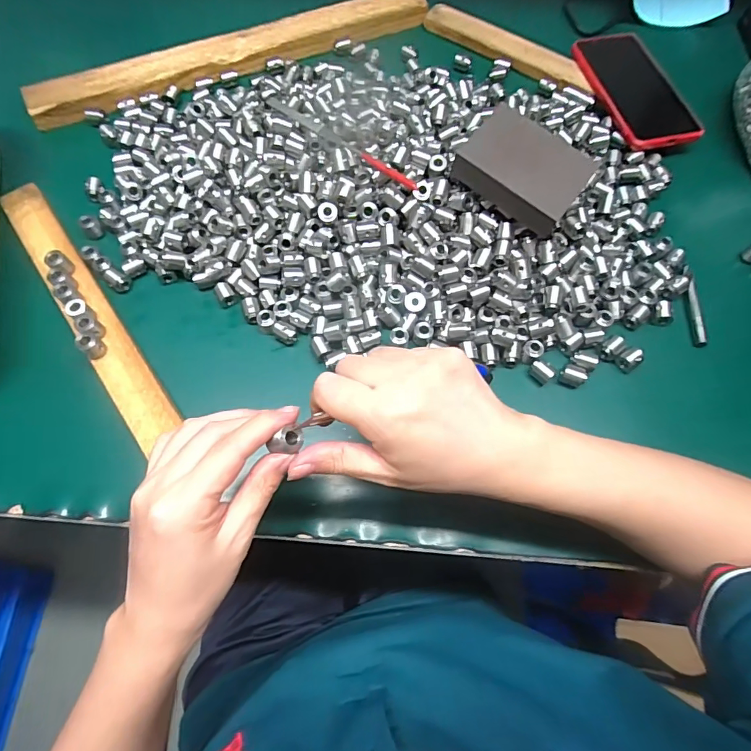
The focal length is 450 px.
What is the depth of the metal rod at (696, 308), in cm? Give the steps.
Opposite edges: (690, 278), (702, 347)
Physical span ≈ 6.2 cm
Span in the image = sqrt((702 - 690)^2 + (347 - 278)^2) = 70 px
Depth = focal length * physical span / span in the image = 450 * 6.2 / 70 = 39.9 cm
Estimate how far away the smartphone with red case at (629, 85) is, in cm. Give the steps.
Opposite edges: (595, 36), (674, 147)
Physical span ≈ 14.4 cm
Span in the image = sqrt((674 - 595)^2 + (147 - 36)^2) = 136 px
Depth = focal length * physical span / span in the image = 450 * 14.4 / 136 = 47.6 cm
